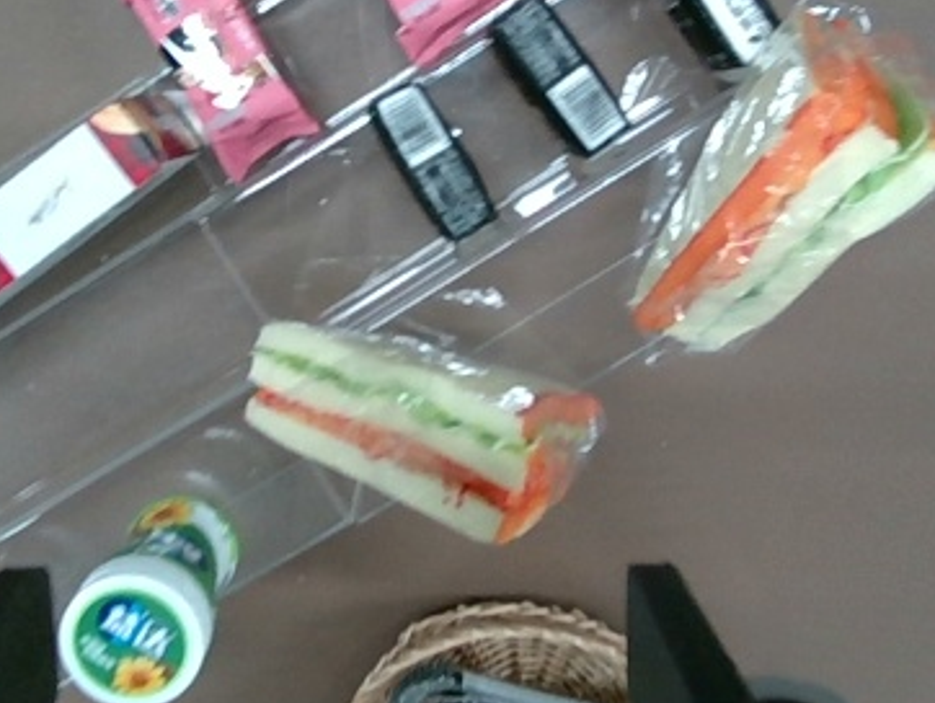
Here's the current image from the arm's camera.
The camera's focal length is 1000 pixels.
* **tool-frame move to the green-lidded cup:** left: 9.5 cm / down: 12.3 cm / forward: 20.1 cm
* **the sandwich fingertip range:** 25.0 cm
